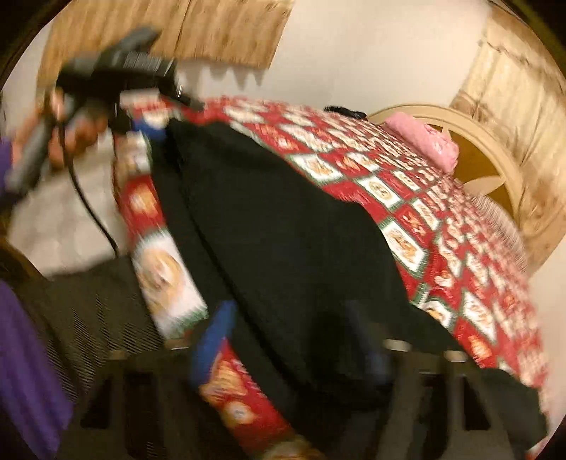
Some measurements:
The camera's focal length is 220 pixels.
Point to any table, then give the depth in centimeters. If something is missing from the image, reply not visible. not visible
Which has the larger depth value, pixel [371, 159] or pixel [415, 137]? pixel [415, 137]
Not the pixel distance, the real one: how far is pixel [196, 101] from pixel [226, 69], in centimeters? Just the number. 141.1
